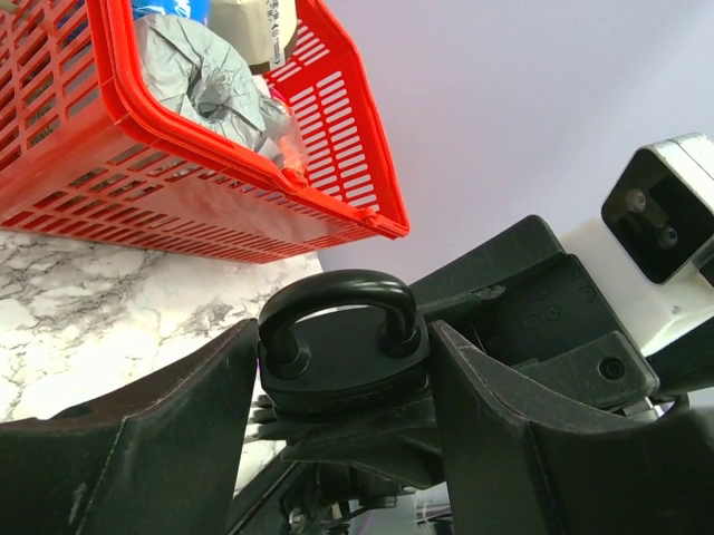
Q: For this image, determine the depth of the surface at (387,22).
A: 31.8 in
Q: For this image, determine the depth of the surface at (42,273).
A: 15.3 in
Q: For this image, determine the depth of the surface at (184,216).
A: 15.9 in
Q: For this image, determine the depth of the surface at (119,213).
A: 14.7 in
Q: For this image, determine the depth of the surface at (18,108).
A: 11.6 in
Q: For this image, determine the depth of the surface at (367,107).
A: 25.3 in
